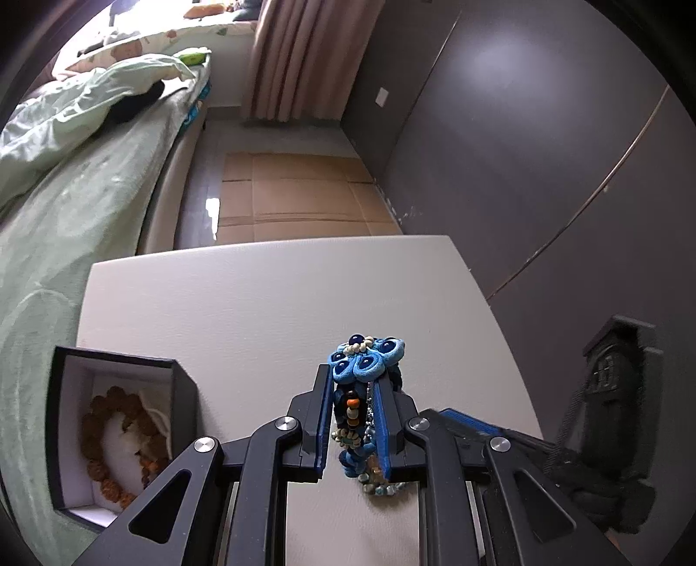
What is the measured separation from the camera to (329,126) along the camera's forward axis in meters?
1.387

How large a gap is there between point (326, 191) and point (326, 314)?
0.920 m

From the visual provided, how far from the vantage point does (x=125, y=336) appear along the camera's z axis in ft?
0.532

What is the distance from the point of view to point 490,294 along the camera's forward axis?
662 millimetres

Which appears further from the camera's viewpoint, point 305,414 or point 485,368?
point 485,368

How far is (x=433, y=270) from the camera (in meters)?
0.295

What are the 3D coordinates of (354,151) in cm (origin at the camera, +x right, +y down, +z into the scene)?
(2.5, -80.8, 127.6)

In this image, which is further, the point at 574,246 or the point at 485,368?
the point at 574,246

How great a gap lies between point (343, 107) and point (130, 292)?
61.63 inches

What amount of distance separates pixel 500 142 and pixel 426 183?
33.4 centimetres

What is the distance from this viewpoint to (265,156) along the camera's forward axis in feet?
3.460

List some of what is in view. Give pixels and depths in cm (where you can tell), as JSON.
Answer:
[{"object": "brown bead bracelet", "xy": [122, 443]}, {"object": "blue flower", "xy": [369, 358], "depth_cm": 11.2}, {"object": "dark grey wall", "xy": [522, 152], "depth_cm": 48.3}, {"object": "white table", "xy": [260, 304], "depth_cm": 21.7}]

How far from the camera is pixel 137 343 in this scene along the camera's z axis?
0.164 metres

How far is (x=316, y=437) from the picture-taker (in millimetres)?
72

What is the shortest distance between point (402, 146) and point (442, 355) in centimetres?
96.3

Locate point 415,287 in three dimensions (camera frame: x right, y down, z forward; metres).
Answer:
(0.068, -0.016, 0.275)

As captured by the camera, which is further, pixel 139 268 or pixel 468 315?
pixel 468 315

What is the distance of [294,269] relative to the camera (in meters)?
0.245
